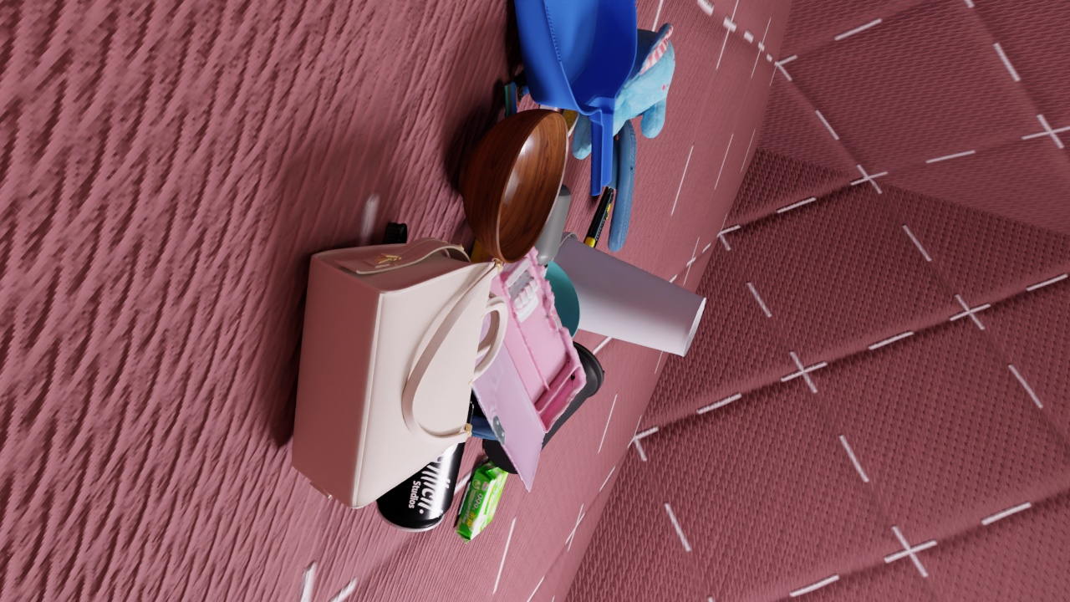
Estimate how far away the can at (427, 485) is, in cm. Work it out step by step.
Edges: (377, 511), (464, 449)
True span parallel to the image plane ≈ 10.5 cm
Apparent span = √((464 − 377)² + (511 − 449)²) = 107 px
Focal length ≈ 770 px
Distance from the camera = focal length × true span ÷ apparent span = 770 × 10.5 ÷ 107 = 75.6 cm
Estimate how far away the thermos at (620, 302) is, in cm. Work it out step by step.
Edges: (553, 259), (697, 328)
True span parallel to the image plane ≈ 21.2 cm
Apparent span = √((697 − 553)² + (328 − 259)²) = 160 px
Distance from the camera = focal length × true span ÷ apparent span = 770 × 21.2 ÷ 160 = 102.0 cm
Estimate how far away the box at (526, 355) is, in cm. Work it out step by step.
Edges: (534, 249), (529, 490)
True span parallel to the image plane ≈ 25.8 cm
Apparent span = √((534 − 529)² + (490 − 249)²) = 241 px
Distance from the camera = focal length × true span ÷ apparent span = 770 × 25.8 ÷ 241 = 82.4 cm
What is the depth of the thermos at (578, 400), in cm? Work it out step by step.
Edges: (595, 356), (494, 465)
True span parallel to the image plane ≈ 22.2 cm
Apparent span = √((595 − 494)² + (465 − 356)²) = 149 px
Distance from the camera = focal length × true span ÷ apparent span = 770 × 22.2 ÷ 149 = 114.7 cm
